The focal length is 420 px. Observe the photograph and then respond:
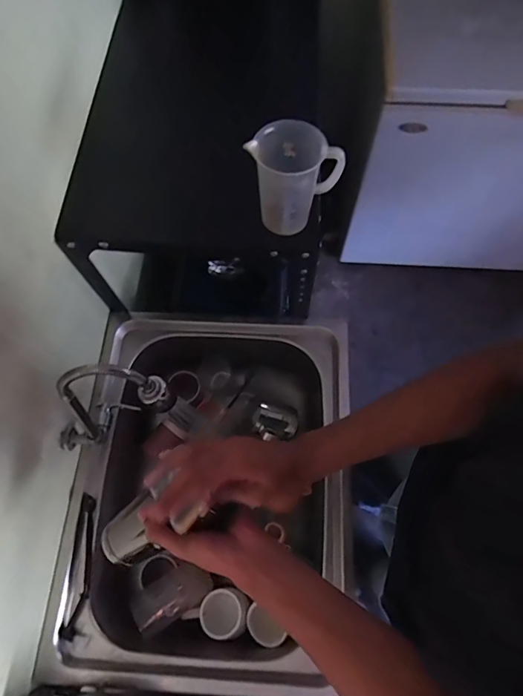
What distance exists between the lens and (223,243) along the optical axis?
0.96m

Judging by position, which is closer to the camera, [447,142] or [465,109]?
[465,109]

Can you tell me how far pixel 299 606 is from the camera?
0.42 metres

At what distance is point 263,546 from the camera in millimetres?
454

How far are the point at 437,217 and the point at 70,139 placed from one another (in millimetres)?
1329

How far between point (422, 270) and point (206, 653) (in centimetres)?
154.2

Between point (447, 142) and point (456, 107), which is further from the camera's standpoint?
point (447, 142)

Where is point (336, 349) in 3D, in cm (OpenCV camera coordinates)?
(14.7, 0.2, 83.3)

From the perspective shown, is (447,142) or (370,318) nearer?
(447,142)

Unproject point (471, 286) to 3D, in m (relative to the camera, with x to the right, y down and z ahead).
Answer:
(0.839, -0.245, 1.690)

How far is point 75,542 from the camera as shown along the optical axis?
696 mm

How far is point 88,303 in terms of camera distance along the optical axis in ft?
2.44

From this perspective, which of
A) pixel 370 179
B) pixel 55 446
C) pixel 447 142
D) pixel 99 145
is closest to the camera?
pixel 55 446

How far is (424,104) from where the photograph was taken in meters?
1.09

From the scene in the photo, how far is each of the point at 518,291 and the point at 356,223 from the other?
683mm

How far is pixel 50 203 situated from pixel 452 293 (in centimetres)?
151.6

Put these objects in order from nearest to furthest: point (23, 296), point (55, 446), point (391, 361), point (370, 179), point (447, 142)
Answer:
point (23, 296) < point (55, 446) < point (447, 142) < point (370, 179) < point (391, 361)

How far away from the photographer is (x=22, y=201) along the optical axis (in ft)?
1.84

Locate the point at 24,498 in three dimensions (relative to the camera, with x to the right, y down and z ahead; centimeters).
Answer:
(-33.2, 21.2, 59.2)

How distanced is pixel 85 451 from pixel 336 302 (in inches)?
47.06

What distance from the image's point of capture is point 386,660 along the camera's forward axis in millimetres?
381

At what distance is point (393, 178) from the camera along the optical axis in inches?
56.60

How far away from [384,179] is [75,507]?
52.98 inches
